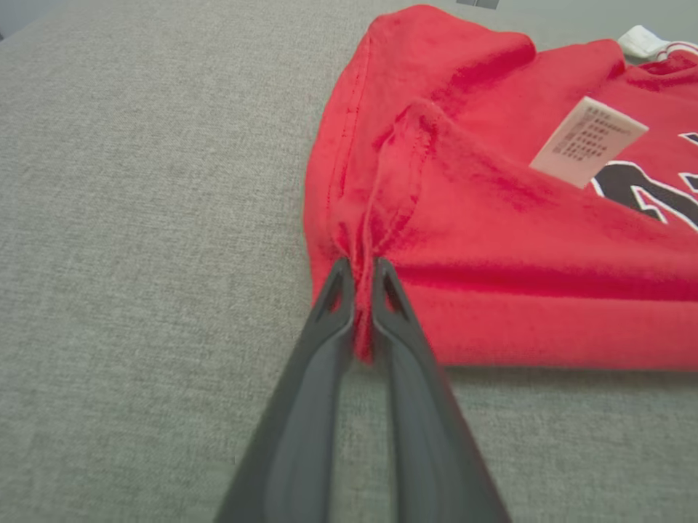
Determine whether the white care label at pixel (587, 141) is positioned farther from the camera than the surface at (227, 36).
No.
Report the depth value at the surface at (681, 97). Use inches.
About 8.9 inches.
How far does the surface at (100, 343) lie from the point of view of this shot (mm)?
About 117 millimetres.
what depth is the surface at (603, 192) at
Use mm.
About 167 millimetres.
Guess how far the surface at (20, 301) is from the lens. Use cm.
About 12.1 centimetres.
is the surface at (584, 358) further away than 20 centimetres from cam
No.
